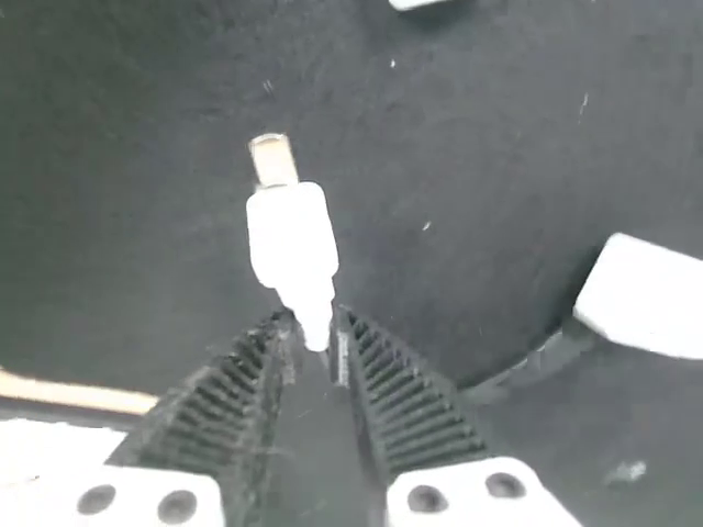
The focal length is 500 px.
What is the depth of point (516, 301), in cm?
17.9
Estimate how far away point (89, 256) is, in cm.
16.1
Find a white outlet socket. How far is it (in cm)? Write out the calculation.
Location: (649, 298)
Endpoints: (633, 347), (666, 248)
Apparent span = sqrt((666 - 633)**2 + (347 - 248)**2) = 104 px
Actual span ~ 3.8 cm
Depth = focal length * actual span / apparent span = 500 * 3.8 / 104 = 18.3 cm
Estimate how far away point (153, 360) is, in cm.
17.5
